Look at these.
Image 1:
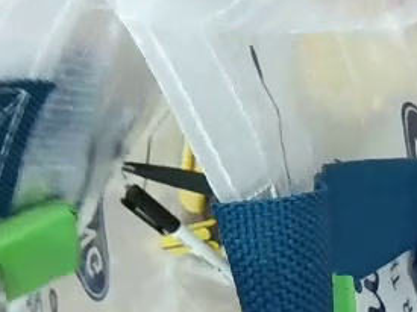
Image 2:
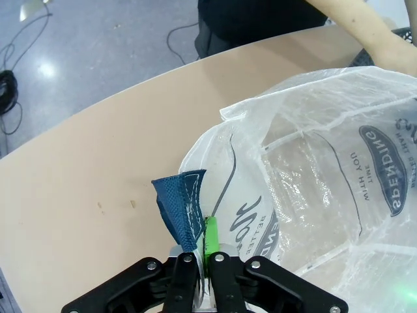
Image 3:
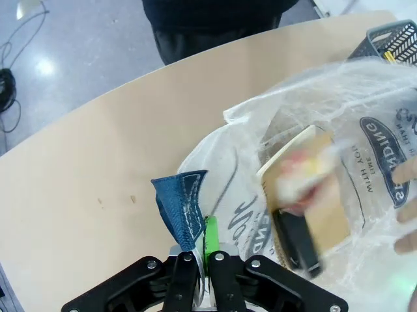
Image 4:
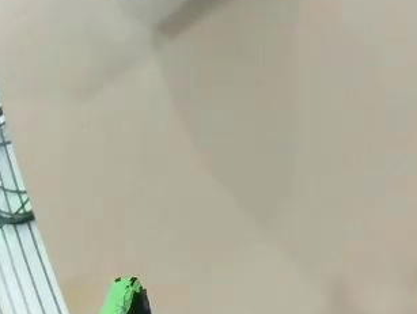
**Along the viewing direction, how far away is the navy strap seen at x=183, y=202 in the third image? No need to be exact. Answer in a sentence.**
The range from the camera to the navy strap seen at x=183, y=202 in the third image is 120 millimetres.

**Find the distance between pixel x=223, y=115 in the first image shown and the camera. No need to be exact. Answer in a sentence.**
The z-distance from the camera to pixel x=223, y=115 in the first image shown is 103 millimetres.

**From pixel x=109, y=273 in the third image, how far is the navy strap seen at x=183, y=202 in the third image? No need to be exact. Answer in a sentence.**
Pixel x=109, y=273 in the third image and the navy strap seen at x=183, y=202 in the third image sit about 325 millimetres from each other.

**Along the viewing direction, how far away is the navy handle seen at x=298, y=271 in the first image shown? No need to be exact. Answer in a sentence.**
The navy handle seen at x=298, y=271 in the first image shown lies at roughly 95 millimetres from the camera.

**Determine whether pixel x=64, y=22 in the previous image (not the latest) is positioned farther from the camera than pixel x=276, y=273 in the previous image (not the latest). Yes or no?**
yes

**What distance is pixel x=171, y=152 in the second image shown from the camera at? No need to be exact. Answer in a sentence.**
Pixel x=171, y=152 in the second image shown has a depth from the camera of 374 millimetres.

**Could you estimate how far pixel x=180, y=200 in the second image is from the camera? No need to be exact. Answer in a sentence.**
Pixel x=180, y=200 in the second image has a depth from the camera of 118 millimetres.

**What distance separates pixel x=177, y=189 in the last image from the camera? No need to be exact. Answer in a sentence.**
Pixel x=177, y=189 in the last image has a depth from the camera of 482 millimetres.

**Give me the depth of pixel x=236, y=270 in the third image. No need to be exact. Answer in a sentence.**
Along the camera's viewing axis, pixel x=236, y=270 in the third image is 95 millimetres out.

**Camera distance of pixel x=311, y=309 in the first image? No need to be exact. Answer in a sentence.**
The depth of pixel x=311, y=309 in the first image is 95 millimetres.

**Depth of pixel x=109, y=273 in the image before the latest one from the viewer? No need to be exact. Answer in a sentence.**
Along the camera's viewing axis, pixel x=109, y=273 in the image before the latest one is 349 millimetres out.

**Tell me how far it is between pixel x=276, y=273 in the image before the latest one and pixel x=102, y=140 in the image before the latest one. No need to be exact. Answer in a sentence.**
The segment joining pixel x=276, y=273 in the image before the latest one and pixel x=102, y=140 in the image before the latest one has a length of 362 millimetres.

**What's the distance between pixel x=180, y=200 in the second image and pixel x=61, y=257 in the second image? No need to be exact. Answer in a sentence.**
The direct distance between pixel x=180, y=200 in the second image and pixel x=61, y=257 in the second image works out to 375 millimetres.

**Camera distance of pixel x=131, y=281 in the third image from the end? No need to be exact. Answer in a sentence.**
Pixel x=131, y=281 in the third image from the end lies at roughly 86 millimetres from the camera.

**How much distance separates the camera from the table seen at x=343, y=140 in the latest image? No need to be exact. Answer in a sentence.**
The scene depth at the table seen at x=343, y=140 in the latest image is 426 millimetres.

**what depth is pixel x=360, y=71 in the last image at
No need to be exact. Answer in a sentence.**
The distance from the camera to pixel x=360, y=71 in the last image is 440 millimetres.

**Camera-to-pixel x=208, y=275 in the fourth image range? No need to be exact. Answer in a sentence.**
The estimated depth of pixel x=208, y=275 in the fourth image from the camera is 439 millimetres.

